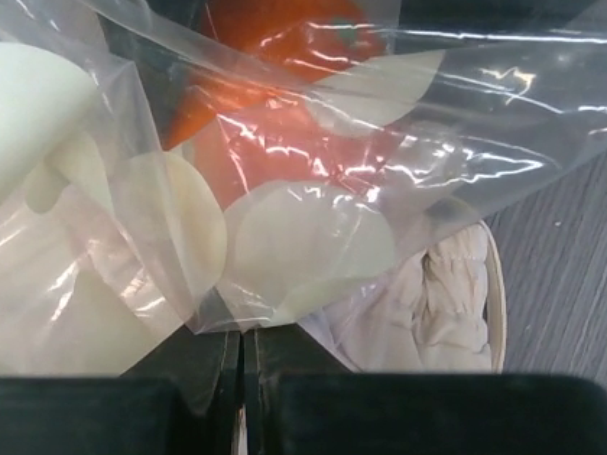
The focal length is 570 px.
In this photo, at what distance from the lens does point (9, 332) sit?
0.562ft

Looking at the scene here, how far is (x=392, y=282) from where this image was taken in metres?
0.190

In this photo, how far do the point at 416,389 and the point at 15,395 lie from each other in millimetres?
24

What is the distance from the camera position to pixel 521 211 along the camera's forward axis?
9.48 inches

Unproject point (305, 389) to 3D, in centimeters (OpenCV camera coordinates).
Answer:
(0.0, 1.0, 3.5)

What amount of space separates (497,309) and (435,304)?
0.154 feet

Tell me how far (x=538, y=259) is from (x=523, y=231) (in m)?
0.013

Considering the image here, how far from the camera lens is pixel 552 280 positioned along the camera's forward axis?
9.58 inches

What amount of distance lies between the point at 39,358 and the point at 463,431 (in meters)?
0.169

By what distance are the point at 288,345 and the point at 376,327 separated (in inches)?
3.59

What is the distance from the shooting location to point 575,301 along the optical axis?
24.5 cm

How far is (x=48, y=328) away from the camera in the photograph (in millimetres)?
175

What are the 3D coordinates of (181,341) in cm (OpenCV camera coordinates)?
(-2.1, 1.9, 9.5)

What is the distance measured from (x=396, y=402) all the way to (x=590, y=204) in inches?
9.55

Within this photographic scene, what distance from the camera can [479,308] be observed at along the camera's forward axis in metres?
0.201

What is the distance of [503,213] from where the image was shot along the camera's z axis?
23.9 cm

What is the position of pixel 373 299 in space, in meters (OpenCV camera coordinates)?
(0.022, 0.023, 0.184)

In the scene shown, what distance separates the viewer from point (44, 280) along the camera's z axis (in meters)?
0.175
